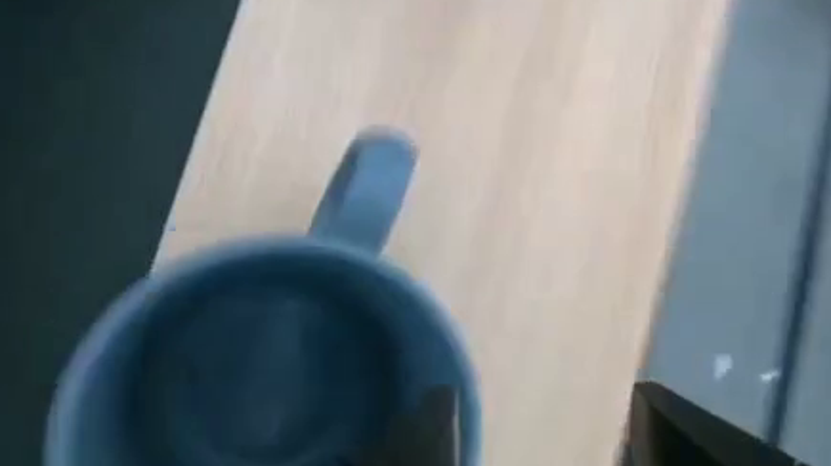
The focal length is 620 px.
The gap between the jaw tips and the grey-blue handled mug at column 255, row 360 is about 12.5 cm.
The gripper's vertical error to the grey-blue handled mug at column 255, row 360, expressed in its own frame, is 3.3 cm down.
